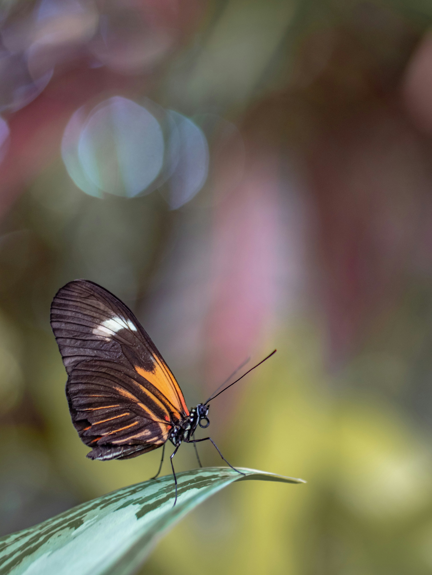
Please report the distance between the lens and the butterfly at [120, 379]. about 9.4cm
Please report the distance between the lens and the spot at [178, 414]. about 9.7cm
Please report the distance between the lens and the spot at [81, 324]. about 9.4cm
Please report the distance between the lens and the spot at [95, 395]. about 9.4cm
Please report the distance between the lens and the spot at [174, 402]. about 9.7cm
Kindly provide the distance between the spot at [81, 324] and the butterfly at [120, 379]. about 1.4cm
